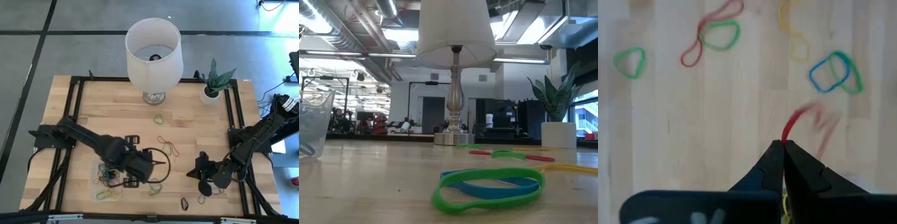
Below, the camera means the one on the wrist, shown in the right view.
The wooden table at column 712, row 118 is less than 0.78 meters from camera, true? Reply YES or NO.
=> YES
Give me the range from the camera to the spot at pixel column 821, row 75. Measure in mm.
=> 310 millimeters
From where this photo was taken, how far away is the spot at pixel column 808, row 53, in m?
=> 0.313 meters
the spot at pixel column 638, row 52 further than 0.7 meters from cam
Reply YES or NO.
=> NO
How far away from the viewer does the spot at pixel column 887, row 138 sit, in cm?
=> 29.6 centimeters
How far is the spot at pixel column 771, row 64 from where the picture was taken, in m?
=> 0.325 meters
